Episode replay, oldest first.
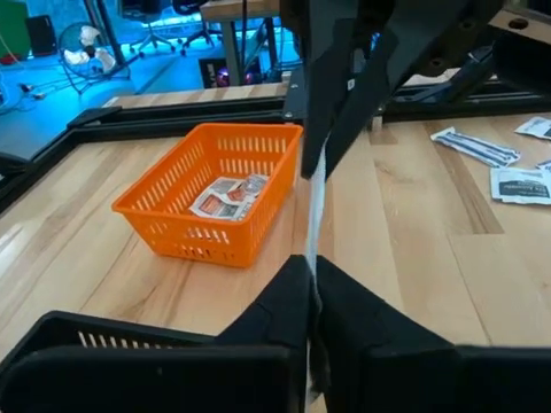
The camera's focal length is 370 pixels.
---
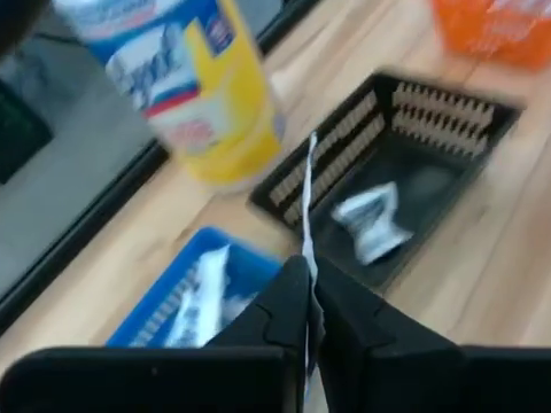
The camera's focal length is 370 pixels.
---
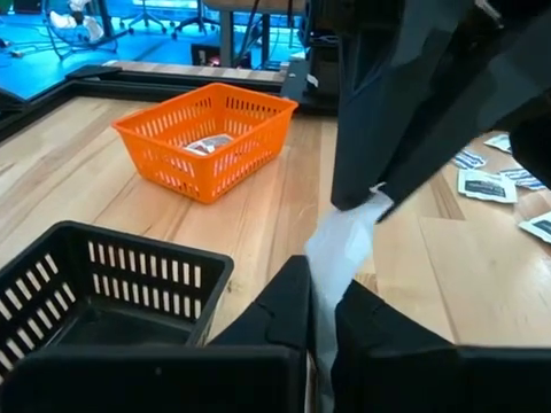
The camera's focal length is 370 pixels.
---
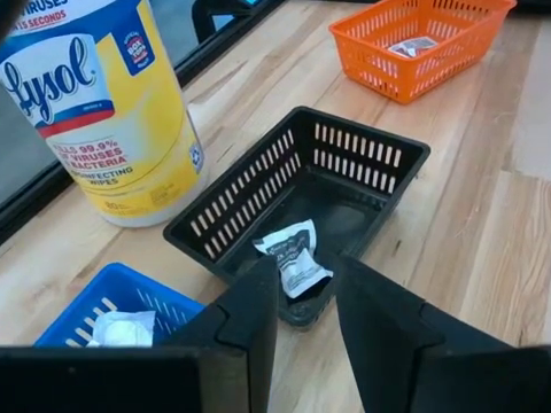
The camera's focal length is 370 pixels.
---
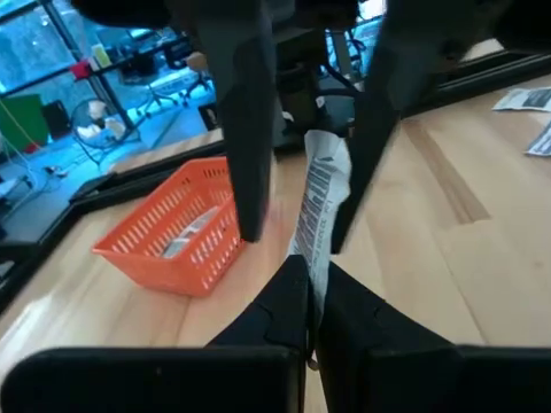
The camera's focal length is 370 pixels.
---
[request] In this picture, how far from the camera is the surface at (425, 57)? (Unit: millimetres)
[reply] 106 millimeters
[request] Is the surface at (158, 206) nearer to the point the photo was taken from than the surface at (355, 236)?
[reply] No
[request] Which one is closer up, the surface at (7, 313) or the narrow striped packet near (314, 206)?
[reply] The narrow striped packet near (314, 206)
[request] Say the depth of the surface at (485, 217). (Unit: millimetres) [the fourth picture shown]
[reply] 277 millimeters
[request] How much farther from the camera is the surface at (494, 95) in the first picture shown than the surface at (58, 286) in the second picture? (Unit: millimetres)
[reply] 99 millimeters
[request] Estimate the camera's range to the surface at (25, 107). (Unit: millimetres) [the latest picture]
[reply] 3946 millimeters
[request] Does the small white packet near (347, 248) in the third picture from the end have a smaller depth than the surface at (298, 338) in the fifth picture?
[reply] No
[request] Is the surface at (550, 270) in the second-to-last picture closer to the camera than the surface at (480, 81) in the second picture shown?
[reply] Yes
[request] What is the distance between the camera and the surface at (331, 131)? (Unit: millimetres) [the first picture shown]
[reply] 133 millimeters
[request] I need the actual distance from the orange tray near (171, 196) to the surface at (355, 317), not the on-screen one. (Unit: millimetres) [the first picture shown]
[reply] 299 millimeters
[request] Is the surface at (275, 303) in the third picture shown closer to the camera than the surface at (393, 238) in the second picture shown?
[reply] Yes
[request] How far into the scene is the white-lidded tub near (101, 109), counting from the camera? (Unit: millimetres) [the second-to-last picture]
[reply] 236 millimeters
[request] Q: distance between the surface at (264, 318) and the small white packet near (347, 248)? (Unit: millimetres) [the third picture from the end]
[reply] 36 millimeters
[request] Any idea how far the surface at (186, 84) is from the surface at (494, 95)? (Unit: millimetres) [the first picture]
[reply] 3081 millimeters
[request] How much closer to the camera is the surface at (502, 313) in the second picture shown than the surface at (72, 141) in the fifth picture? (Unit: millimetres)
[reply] 3744 millimeters
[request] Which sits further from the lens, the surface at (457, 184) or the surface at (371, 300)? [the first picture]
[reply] The surface at (457, 184)
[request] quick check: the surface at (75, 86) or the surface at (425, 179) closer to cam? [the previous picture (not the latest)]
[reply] The surface at (75, 86)
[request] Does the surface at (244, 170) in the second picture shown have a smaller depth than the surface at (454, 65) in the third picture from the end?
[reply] No
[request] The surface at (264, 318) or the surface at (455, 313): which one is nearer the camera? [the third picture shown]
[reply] The surface at (264, 318)
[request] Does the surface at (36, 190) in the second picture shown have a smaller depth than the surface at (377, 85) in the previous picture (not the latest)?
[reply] No
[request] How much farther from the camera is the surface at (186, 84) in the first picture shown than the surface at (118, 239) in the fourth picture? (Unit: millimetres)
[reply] 2895 millimeters
